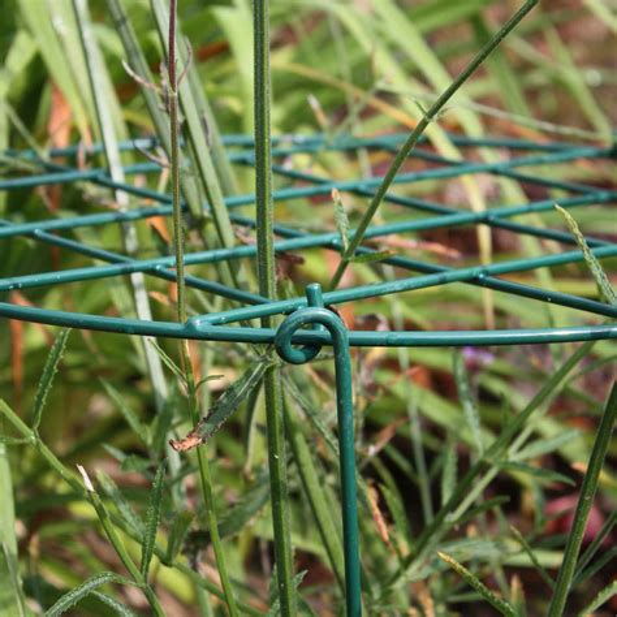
camera range to the narrow leaf at (152, 520)	55cm
the spot at pixel (263, 139) distance to camera	54cm
farther of the spot at pixel (340, 345) and the spot at pixel (3, 501)	The spot at pixel (3, 501)
the spot at pixel (263, 139) / the narrow leaf at (152, 520) distance	13cm
distance from camera to the spot at pixel (478, 277)	60cm
direct distance the spot at pixel (340, 345)–the spot at pixel (478, 277)	9cm
